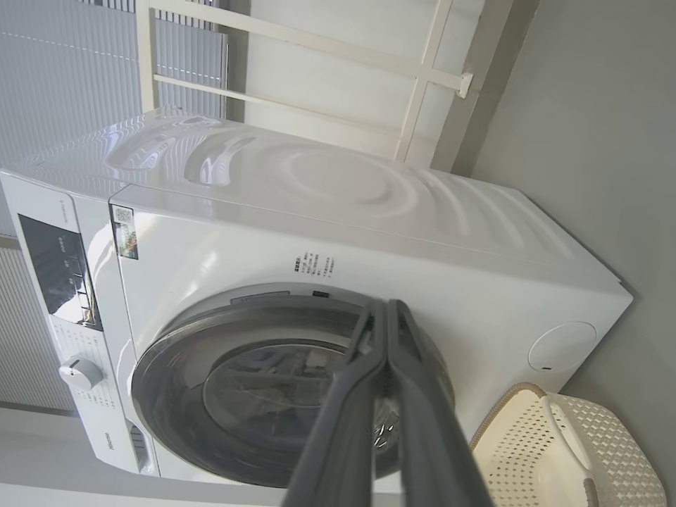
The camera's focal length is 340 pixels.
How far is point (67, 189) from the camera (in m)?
0.344
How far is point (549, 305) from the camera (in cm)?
45.0
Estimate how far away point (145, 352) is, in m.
0.409
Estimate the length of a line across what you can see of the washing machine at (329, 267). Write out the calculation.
Actual size ≈ 80.8 cm
Edges: (54, 344), (540, 209)
Size in pixels = √((540 - 54)² + (344 - 209)²) = 504 px
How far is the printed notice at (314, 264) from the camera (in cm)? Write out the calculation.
Actual size ≈ 4.6 cm
Edges: (295, 259), (334, 269)
Size in pixels = √((334 - 295)² + (269 - 259)²) = 40 px
Distance from the camera = focal length × actual size / size in pixels = 340 × 4.6 / 40 = 39.1 cm
